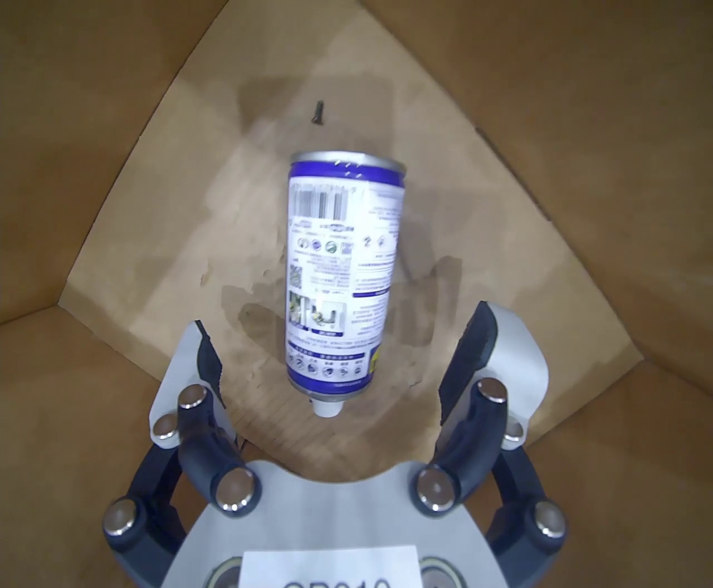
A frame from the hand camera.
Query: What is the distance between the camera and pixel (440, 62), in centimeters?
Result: about 10.1 cm
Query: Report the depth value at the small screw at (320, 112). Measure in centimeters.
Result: about 12.0 cm
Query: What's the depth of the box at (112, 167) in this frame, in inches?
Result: about 4.9 in
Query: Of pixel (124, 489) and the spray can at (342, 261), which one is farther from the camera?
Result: pixel (124, 489)
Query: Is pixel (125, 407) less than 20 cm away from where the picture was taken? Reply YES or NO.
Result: YES
